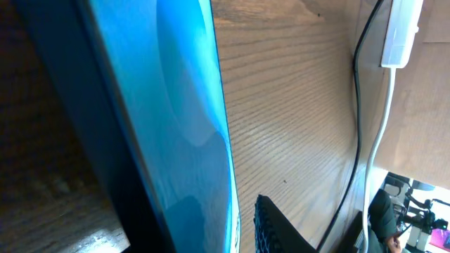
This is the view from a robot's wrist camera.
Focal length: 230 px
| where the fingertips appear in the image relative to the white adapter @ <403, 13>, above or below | below |
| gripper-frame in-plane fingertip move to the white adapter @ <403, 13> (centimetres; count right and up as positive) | 22, 8 |
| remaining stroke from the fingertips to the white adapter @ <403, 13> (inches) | 10 |
